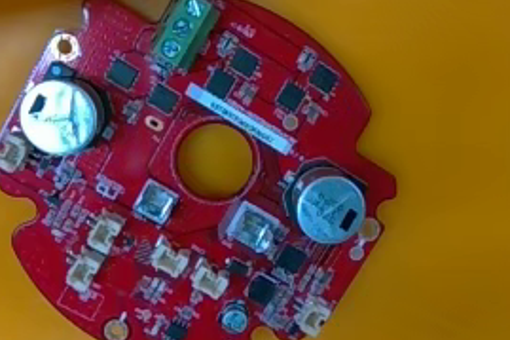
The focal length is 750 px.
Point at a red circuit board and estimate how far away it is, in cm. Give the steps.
Location: (129, 302)
Opposite edges: (31, 77), (349, 280)
Apparent span = √((349 − 31)² + (280 − 77)²) = 377 px
Actual span ≈ 9.0 cm
Distance = focal length × actual span / apparent span = 750 × 9.0 / 377 = 17.9 cm
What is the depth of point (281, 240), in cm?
18.7
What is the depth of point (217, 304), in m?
0.189
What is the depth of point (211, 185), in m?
0.184
